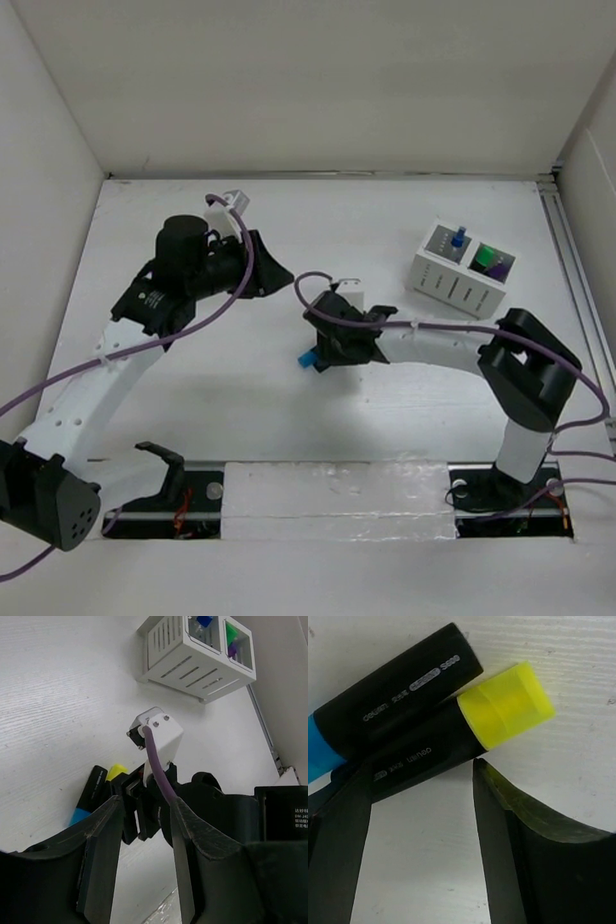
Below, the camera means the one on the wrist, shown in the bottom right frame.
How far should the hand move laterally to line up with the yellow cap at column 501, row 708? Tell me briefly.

Best guess: 32 mm right.

